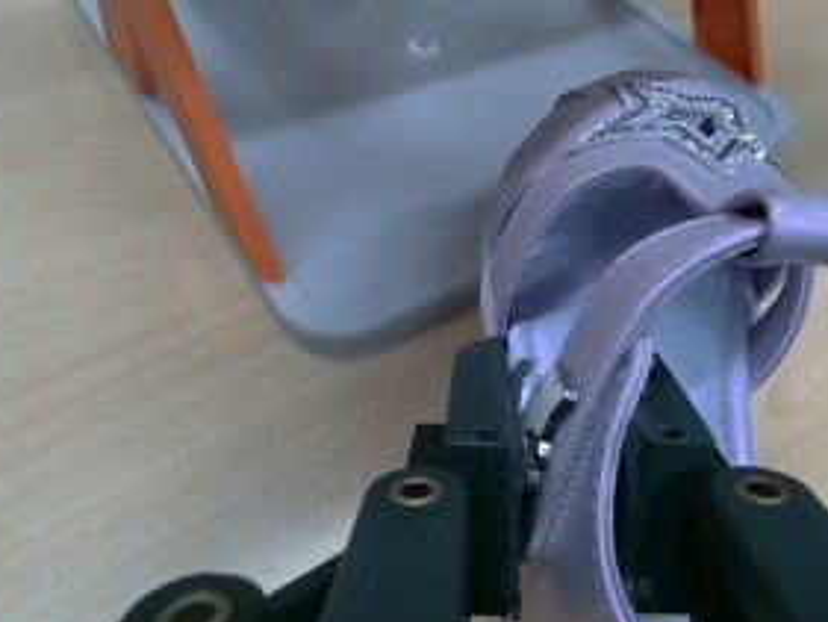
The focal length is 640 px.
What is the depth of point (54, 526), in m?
0.160
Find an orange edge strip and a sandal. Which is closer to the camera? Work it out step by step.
Orange edge strip: pixel (717, 36), depth ≈ 29.6 cm
Sandal: pixel (634, 266), depth ≈ 8.5 cm
Depths: 8.5 < 29.6
Closer to the camera: sandal
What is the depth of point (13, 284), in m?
0.199
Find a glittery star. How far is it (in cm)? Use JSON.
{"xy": [679, 116], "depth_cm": 13.3}
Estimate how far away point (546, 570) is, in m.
0.083
